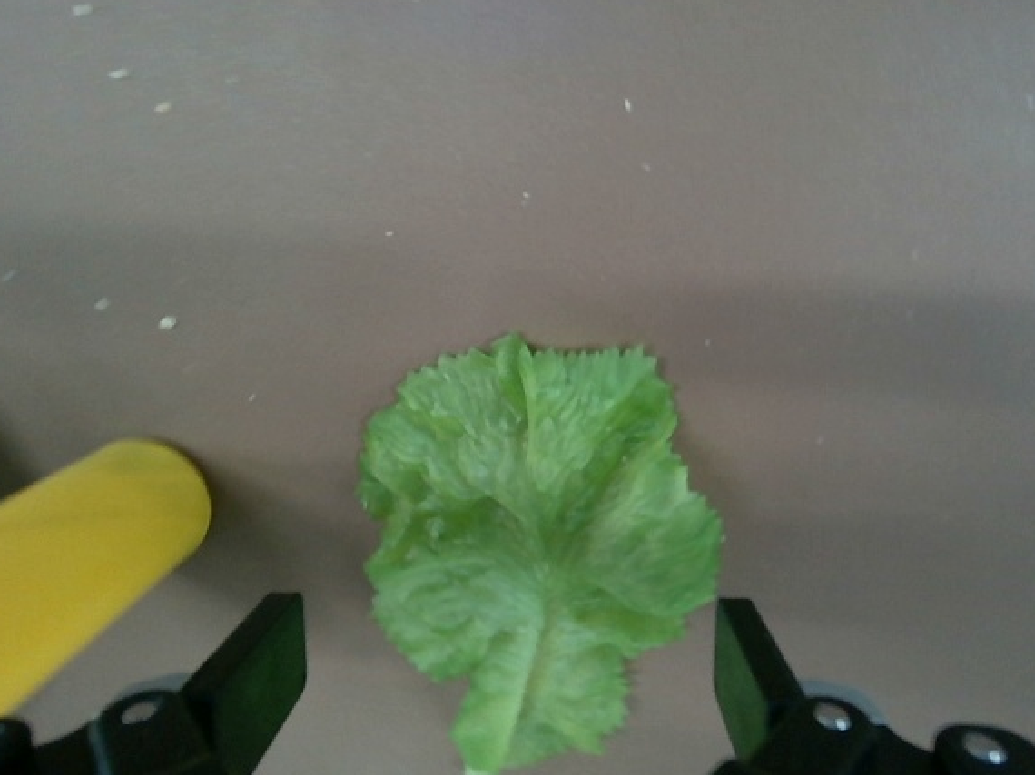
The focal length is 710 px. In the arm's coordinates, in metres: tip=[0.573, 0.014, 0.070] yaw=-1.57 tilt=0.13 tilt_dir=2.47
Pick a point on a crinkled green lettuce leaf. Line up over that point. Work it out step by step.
Crinkled green lettuce leaf: pixel (547, 552)
Where the gripper would land: (541, 504)
Offset right in the picture ≈ 0.002 m
Offset up in the picture ≈ -0.017 m
Picture right, in the arm's axes = (cos(yaw), sin(yaw)) = (cos(-1.57), sin(-1.57)) = (0.001, -1.000)
Picture up, in the arm's axes = (-sin(yaw), cos(yaw)) = (1.000, 0.001)
Move = offset right * picture right + offset up * picture up = 0.002 * (0.001, -1.000) + (-0.017) * (1.000, 0.001) = (-0.017, -0.002) m
New position = tip + move = (0.573, 0.014) + (-0.017, -0.002) = (0.556, 0.012) m
Length of the move = sqrt((-0.017)^2 + (-0.002)^2) = 0.017 m
Lined up before moving (within 0.02 m)? 0.017 < 0.02, so yes
